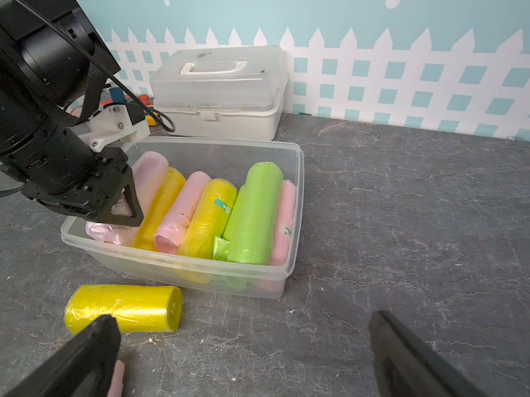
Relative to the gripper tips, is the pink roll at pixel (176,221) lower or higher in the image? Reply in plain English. The pink roll at pixel (176,221) is higher in the image.
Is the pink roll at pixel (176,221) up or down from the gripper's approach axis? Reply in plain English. To aim directly at the pink roll at pixel (176,221), the end effector must shift, in its own frame, down.
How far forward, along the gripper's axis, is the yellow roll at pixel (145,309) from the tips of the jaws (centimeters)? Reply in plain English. The forward distance from the fingertips along the approach axis to the yellow roll at pixel (145,309) is 14.5 cm.
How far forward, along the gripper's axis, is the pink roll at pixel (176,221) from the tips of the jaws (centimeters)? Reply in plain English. The forward distance from the fingertips along the approach axis to the pink roll at pixel (176,221) is 24.1 cm.
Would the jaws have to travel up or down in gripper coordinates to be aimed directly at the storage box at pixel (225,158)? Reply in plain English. To aim directly at the storage box at pixel (225,158), the end effector must shift, in its own frame, down.
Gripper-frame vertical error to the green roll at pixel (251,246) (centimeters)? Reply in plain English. The gripper's vertical error to the green roll at pixel (251,246), expressed in its own frame, is 9.6 cm down.
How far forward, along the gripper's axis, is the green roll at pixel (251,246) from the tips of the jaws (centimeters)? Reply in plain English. The forward distance from the fingertips along the approach axis to the green roll at pixel (251,246) is 16.9 cm.
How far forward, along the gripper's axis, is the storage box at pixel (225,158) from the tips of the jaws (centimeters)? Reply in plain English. The forward distance from the fingertips along the approach axis to the storage box at pixel (225,158) is 35.1 cm.
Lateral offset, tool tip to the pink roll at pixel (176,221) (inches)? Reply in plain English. The side-to-side move that centers the gripper on the pink roll at pixel (176,221) is 3.7 in to the left.
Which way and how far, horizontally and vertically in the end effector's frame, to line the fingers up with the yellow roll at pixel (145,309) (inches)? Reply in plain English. The in-plane displacement from the gripper axis to the yellow roll at pixel (145,309) amounts to 4.4 in to the left and 6.4 in down.
